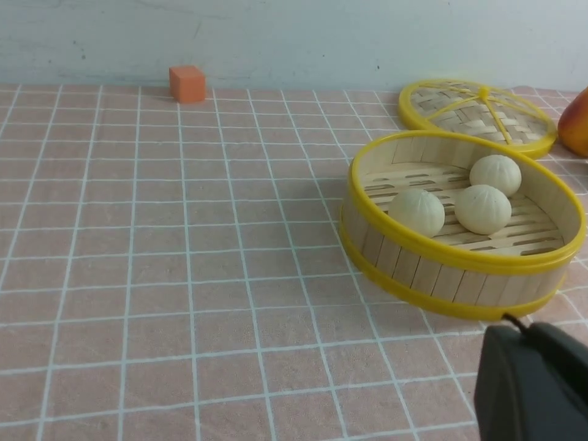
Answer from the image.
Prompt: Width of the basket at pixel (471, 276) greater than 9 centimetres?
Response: yes

